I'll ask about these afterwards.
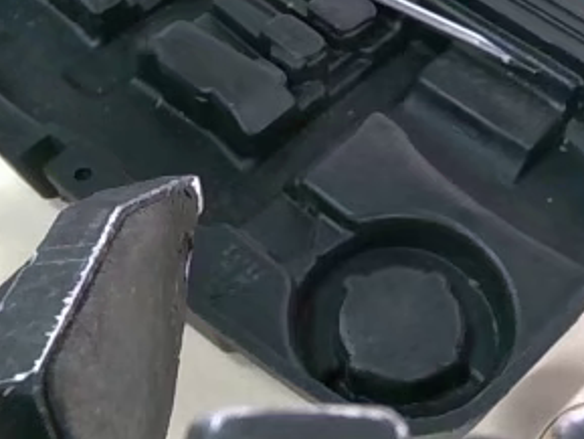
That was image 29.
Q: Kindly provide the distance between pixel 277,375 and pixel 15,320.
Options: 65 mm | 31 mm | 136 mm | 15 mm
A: 136 mm
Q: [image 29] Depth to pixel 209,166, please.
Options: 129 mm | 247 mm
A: 247 mm
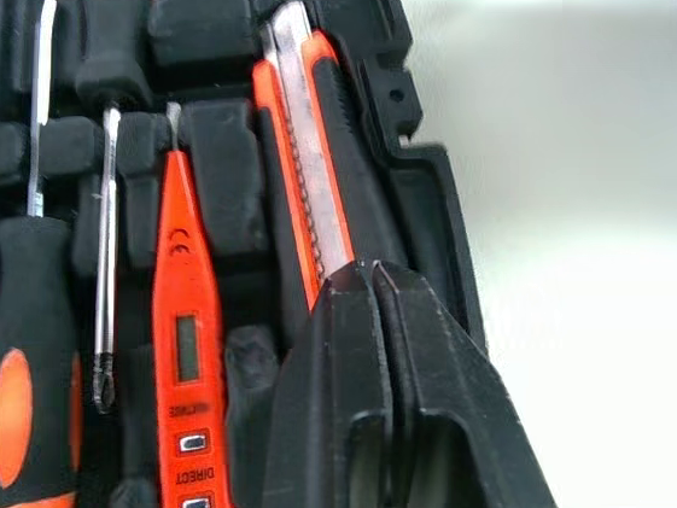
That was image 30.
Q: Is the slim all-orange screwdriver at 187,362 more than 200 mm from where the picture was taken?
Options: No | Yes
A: No
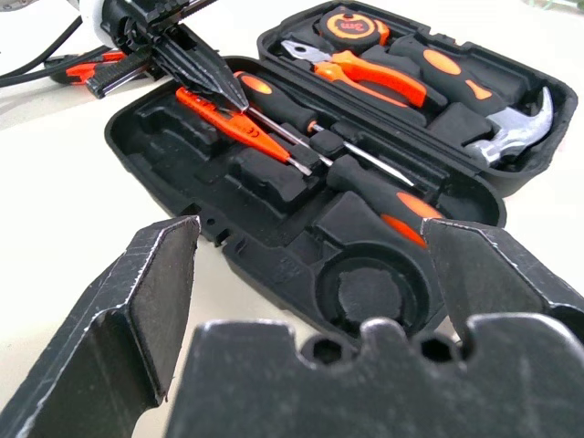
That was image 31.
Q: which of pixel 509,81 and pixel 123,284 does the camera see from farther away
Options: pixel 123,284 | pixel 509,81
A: pixel 509,81
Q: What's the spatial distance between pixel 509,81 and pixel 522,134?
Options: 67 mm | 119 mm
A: 67 mm
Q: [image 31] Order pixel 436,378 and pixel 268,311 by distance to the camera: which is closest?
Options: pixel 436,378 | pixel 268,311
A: pixel 436,378
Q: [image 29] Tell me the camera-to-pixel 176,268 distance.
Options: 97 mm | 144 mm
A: 97 mm
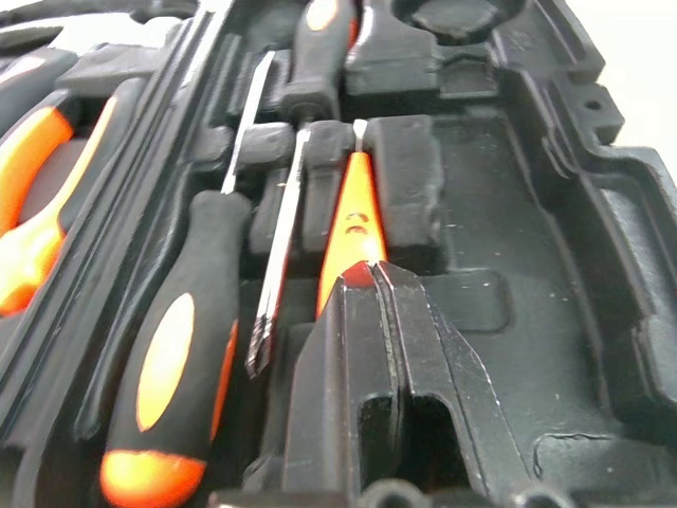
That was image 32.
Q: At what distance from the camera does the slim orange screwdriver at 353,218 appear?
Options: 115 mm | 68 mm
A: 115 mm
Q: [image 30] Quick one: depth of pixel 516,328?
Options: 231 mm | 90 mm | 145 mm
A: 145 mm
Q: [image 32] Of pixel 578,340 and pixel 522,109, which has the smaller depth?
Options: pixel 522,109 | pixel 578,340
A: pixel 578,340
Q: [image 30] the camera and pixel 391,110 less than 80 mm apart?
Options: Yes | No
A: No
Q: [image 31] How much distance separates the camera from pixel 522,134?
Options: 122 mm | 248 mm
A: 248 mm
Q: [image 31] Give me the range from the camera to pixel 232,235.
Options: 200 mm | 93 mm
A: 200 mm
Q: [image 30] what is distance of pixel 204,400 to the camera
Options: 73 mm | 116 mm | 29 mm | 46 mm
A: 116 mm
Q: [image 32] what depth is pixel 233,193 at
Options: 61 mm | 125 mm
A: 125 mm
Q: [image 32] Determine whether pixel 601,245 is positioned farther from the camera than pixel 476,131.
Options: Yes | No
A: No
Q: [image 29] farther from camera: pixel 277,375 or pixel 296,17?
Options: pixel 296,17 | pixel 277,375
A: pixel 296,17
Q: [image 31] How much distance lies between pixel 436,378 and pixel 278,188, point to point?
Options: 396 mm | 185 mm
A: 185 mm
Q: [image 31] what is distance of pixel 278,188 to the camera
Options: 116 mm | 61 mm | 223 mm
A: 223 mm
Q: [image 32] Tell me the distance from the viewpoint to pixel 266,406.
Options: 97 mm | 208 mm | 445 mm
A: 97 mm
